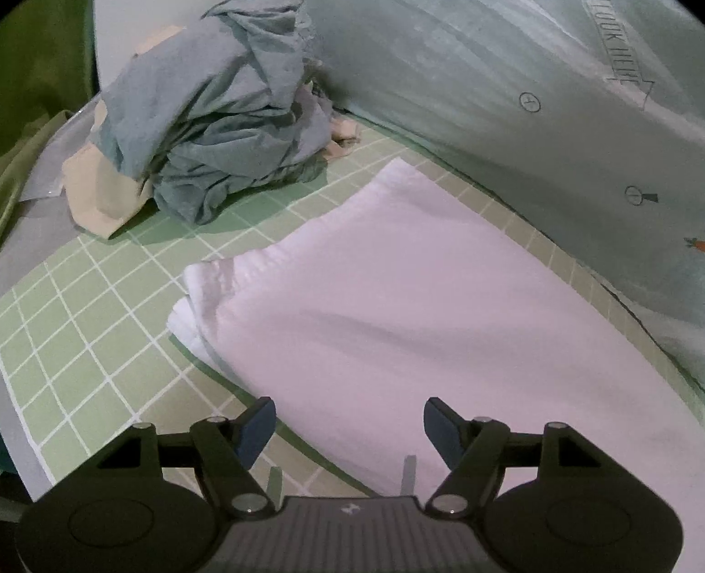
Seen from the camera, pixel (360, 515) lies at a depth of 53 millimeters.
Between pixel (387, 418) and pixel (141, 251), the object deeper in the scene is pixel (141, 251).
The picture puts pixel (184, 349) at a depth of 225 millimeters.
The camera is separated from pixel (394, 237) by 346 millimeters.
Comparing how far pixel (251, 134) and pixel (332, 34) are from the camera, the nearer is pixel (251, 134).
